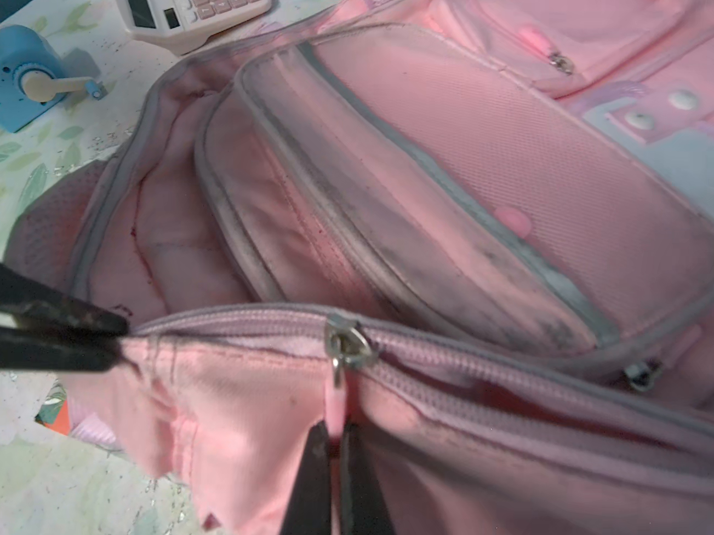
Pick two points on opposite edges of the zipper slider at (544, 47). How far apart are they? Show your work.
True size ≈ 4.4 cm
Edges: (521, 28), (573, 71)
Size in the image = sqrt((573 - 521)^2 + (71 - 28)^2) = 67 px
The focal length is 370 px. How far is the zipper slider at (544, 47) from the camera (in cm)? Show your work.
Depth = focal length * true size / size in the image = 370 * 4.4 / 67 = 24.3 cm
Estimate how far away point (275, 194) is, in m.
0.160
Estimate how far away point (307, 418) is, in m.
0.091
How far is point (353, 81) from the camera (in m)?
0.215
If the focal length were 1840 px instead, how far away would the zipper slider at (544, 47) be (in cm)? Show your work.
Depth = focal length * true size / size in the image = 1840 * 4.4 / 67 = 120.8 cm
